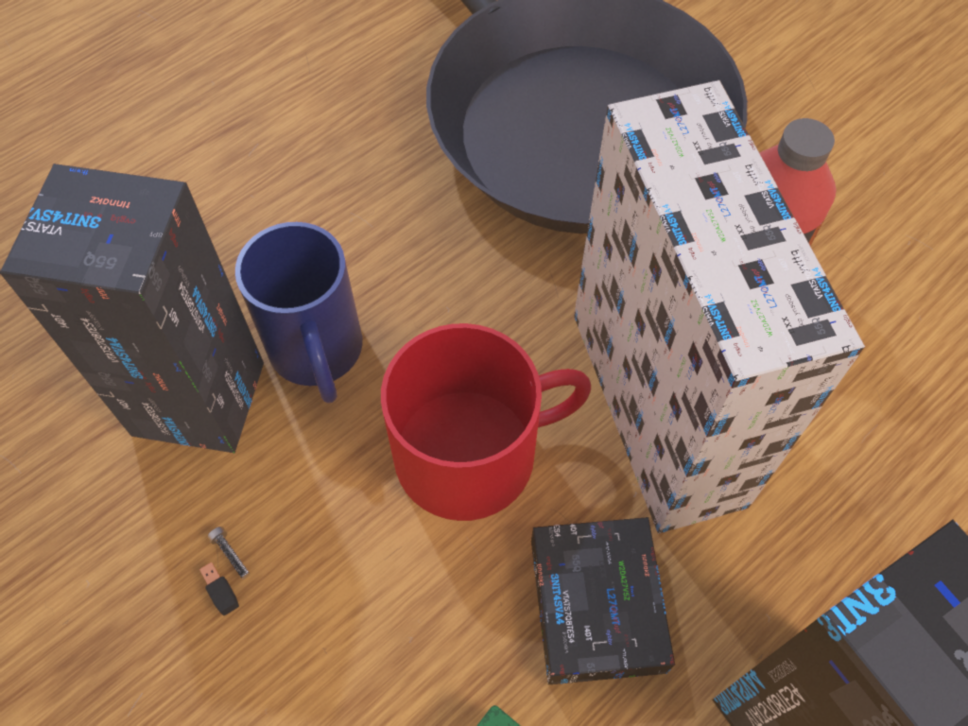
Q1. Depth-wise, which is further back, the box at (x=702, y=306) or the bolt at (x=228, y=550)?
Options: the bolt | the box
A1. the bolt

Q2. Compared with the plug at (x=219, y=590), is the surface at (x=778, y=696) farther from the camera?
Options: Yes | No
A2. No

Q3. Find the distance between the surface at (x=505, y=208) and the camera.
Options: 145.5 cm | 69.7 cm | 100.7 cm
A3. 69.7 cm

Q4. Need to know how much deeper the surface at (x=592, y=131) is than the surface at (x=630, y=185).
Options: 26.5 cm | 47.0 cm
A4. 26.5 cm

